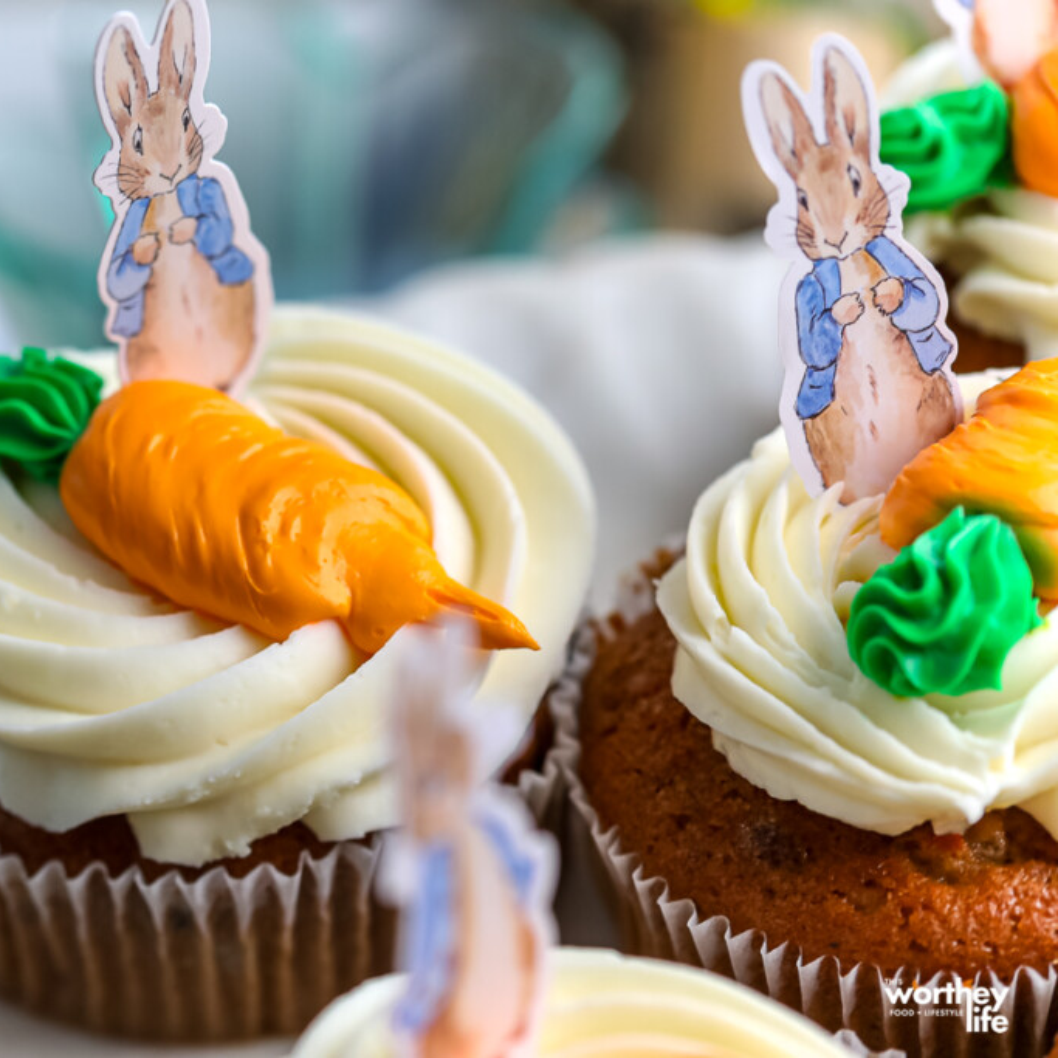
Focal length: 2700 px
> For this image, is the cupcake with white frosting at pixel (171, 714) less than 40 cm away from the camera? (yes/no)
Yes
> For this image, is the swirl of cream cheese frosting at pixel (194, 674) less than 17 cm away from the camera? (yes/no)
No
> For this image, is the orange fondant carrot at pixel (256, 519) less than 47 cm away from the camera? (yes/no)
Yes
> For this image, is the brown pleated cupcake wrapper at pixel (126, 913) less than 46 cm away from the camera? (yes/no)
Yes
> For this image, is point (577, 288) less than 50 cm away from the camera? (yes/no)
Yes
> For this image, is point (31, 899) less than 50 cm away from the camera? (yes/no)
Yes
